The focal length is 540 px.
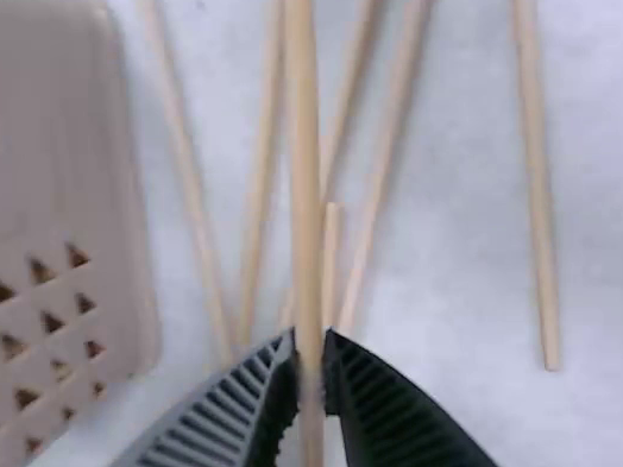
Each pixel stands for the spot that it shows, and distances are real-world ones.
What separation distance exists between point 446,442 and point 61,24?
15.9 centimetres

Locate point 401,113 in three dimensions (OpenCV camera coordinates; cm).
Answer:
(2.8, -3.7, 16.5)

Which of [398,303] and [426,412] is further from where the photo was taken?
[398,303]

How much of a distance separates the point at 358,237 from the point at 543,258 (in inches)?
2.32

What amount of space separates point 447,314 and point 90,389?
4.67 inches

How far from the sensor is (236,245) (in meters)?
0.189

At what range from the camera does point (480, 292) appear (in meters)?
0.173

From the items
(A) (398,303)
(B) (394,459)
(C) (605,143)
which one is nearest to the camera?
(B) (394,459)

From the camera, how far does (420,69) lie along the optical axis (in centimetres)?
16.0

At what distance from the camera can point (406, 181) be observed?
170 mm

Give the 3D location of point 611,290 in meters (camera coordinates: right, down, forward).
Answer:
(0.093, 0.018, 0.163)

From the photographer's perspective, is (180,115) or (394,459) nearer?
(394,459)

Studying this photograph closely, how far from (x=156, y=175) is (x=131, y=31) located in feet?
0.151

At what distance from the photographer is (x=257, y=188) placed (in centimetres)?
18.2

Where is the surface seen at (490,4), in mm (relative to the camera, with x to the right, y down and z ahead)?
(50, -64, 150)

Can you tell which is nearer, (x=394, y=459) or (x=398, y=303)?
(x=394, y=459)

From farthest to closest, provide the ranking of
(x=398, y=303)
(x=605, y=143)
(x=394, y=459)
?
(x=398, y=303), (x=605, y=143), (x=394, y=459)

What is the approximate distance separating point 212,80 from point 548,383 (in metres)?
0.149

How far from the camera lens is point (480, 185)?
0.164 metres

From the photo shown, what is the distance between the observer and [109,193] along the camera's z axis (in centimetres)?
18.7

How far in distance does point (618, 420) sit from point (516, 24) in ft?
0.428

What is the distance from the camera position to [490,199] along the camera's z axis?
0.165 meters

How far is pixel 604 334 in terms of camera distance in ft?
0.548
